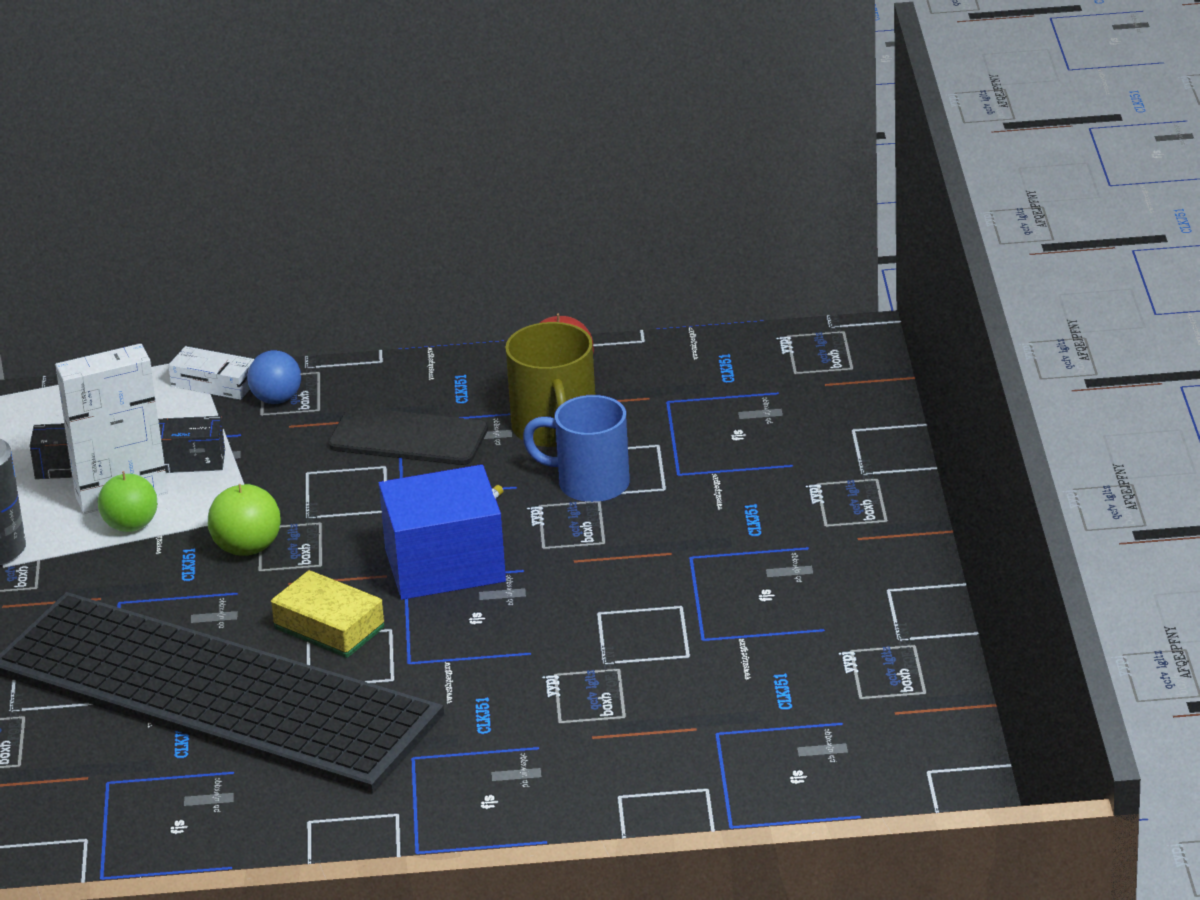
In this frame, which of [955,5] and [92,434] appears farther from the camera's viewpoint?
[955,5]

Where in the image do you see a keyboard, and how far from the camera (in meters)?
(220, 691), 3.642 meters

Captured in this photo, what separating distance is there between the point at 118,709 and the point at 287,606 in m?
0.196

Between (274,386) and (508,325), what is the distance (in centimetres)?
56.3

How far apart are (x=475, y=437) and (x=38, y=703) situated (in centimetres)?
58.2

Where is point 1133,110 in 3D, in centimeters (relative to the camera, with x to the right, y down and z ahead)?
(83.7, -53.3, 602.3)

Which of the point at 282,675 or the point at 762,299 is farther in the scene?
the point at 762,299

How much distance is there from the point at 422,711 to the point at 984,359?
622 mm

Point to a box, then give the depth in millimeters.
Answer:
[442, 532], 3746 millimeters

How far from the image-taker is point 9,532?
384.1cm

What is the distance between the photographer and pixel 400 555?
374.9cm

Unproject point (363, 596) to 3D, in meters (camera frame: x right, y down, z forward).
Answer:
(-0.230, 0.142, 3.727)

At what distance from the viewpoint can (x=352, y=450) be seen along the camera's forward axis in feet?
13.108

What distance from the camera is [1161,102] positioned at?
603.9cm

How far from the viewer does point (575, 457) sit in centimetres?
387.8

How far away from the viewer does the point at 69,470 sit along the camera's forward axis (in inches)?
156.63

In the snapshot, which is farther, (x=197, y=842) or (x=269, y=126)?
(x=269, y=126)

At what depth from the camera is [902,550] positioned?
380.6 cm

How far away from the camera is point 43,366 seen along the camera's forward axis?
14.906ft
